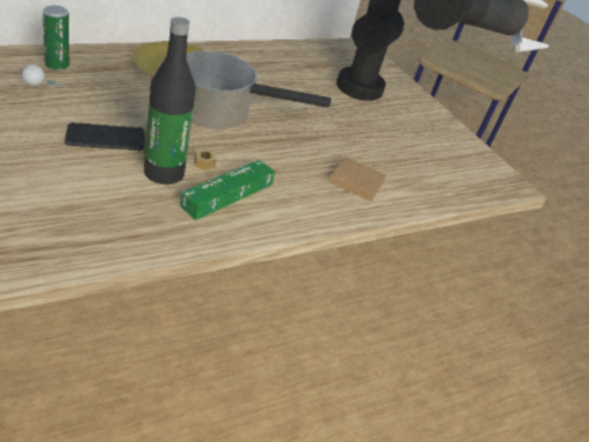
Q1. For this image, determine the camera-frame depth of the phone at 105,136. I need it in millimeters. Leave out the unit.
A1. 1128

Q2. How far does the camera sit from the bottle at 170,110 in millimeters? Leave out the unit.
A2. 970

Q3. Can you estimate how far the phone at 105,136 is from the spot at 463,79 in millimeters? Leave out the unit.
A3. 2038

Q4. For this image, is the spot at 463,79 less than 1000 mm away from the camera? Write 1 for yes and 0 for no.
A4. 0

